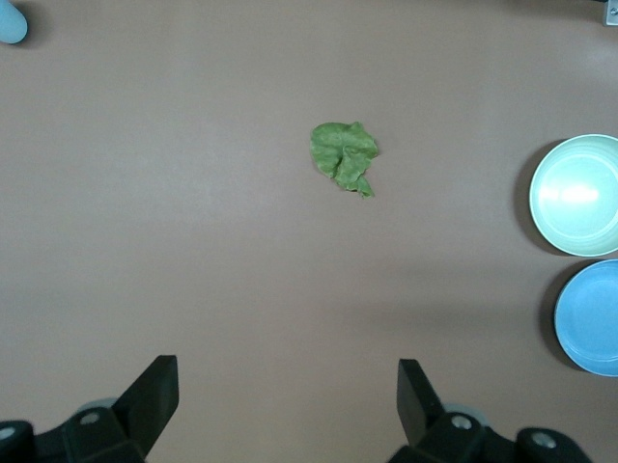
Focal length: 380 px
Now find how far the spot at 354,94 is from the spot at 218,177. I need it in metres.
0.269 metres.
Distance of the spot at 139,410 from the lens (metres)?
0.118 metres.
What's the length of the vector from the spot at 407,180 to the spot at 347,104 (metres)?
0.163 metres.
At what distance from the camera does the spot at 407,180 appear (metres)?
0.632 metres.
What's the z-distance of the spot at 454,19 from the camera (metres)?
0.619 metres.
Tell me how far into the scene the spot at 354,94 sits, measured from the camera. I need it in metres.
0.626 metres.
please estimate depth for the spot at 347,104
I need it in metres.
0.627 metres.
